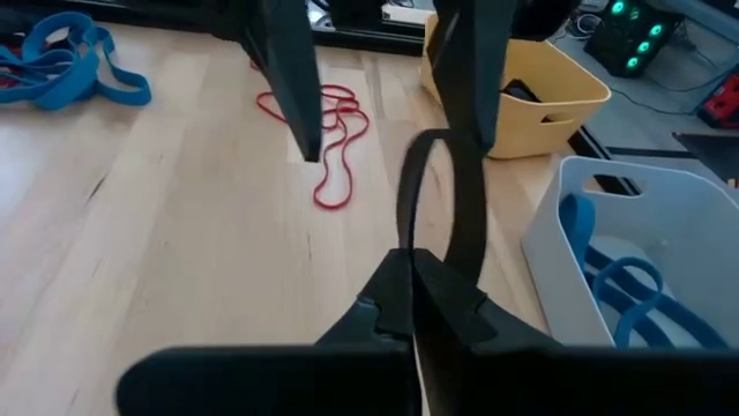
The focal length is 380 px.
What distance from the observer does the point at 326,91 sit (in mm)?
445

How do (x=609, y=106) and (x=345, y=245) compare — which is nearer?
(x=345, y=245)

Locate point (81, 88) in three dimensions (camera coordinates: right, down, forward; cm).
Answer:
(-26.5, -11.0, 34.4)

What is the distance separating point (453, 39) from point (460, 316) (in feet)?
0.336

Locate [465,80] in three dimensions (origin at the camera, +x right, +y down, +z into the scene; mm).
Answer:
(31, -40, 120)

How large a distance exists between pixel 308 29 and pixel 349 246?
20.6 centimetres

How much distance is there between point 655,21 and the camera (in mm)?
2568

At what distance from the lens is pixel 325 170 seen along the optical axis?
0.350 metres

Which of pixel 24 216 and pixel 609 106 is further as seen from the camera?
pixel 609 106

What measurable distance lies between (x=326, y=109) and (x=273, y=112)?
0.060 metres

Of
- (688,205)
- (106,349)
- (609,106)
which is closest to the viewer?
(106,349)

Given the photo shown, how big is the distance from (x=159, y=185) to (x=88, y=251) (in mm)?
73

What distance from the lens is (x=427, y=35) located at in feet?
1.486

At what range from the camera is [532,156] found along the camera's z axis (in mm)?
424

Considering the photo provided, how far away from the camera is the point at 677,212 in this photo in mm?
312

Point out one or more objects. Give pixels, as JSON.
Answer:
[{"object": "black band", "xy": [437, 199]}]

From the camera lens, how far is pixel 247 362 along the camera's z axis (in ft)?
0.114

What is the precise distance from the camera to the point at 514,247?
1.064ft
